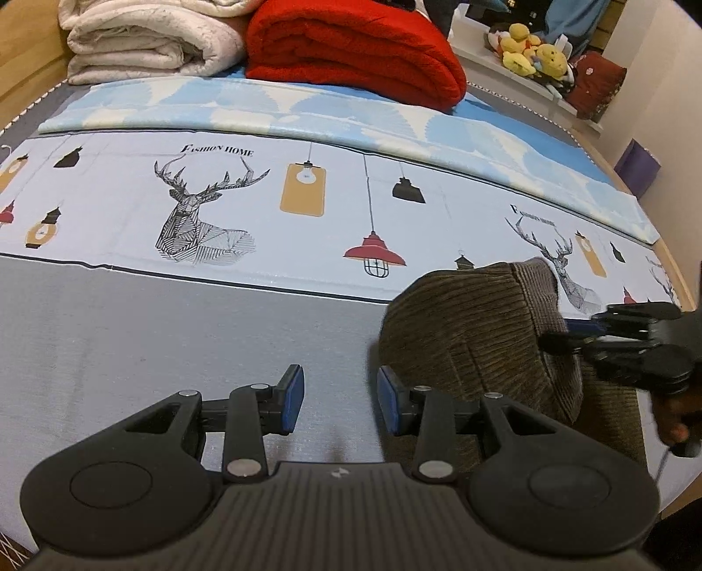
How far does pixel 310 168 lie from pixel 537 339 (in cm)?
41.8

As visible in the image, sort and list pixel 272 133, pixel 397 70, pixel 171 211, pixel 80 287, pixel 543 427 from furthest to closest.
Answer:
pixel 397 70
pixel 272 133
pixel 171 211
pixel 80 287
pixel 543 427

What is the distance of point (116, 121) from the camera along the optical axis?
1.550 feet

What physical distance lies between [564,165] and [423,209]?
775 mm

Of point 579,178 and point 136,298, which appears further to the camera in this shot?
point 579,178

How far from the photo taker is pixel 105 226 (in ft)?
1.138

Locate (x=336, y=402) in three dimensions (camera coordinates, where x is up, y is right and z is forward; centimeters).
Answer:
(-10.3, -0.5, 29.7)

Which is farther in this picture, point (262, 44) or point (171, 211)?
point (262, 44)

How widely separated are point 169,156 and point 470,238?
508mm

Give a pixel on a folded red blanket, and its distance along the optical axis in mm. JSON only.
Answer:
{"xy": [351, 48], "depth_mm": 607}

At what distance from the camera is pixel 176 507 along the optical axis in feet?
0.146

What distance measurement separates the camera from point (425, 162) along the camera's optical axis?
1.938 ft

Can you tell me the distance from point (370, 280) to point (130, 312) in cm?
28.0

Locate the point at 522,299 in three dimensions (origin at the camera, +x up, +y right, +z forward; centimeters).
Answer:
(-0.4, 13.1, 21.3)

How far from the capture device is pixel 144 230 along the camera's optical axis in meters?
0.358

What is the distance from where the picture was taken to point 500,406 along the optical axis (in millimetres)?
86

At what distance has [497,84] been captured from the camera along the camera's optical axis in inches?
42.79

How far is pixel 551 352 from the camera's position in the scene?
0.672ft
